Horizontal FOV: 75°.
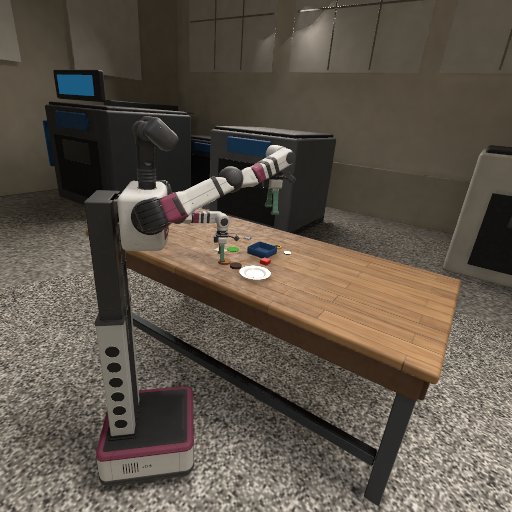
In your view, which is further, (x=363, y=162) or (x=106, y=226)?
(x=363, y=162)

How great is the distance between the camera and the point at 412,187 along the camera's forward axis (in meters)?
5.869

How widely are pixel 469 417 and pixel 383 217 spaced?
4693 mm

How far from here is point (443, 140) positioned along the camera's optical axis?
547.8 cm

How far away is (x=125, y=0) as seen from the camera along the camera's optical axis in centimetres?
655.3

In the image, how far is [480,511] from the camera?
157.0cm

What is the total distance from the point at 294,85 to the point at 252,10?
1691 millimetres

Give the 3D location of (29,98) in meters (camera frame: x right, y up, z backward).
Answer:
(-3.928, 2.732, -5.734)

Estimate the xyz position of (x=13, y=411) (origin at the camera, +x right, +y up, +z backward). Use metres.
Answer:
(-1.379, -0.885, -1.881)

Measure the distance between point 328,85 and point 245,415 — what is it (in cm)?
614.1

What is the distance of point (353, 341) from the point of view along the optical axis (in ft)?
4.350

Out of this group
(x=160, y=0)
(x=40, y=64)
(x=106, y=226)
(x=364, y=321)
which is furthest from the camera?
(x=160, y=0)

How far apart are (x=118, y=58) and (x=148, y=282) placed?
5.740 m

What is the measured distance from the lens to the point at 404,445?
1.865m

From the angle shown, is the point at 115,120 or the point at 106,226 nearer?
the point at 106,226

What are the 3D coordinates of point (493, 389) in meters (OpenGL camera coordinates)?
(1.670, -0.939, -2.325)

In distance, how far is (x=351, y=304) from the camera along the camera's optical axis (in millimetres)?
1583

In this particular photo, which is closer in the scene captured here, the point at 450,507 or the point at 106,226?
the point at 106,226

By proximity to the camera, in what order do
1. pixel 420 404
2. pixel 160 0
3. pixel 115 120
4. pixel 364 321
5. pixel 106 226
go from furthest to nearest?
pixel 160 0
pixel 115 120
pixel 420 404
pixel 364 321
pixel 106 226

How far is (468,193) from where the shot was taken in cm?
382.5

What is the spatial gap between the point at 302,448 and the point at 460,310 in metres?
2.401

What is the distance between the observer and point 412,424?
6.564ft

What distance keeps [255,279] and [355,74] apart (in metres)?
5.688
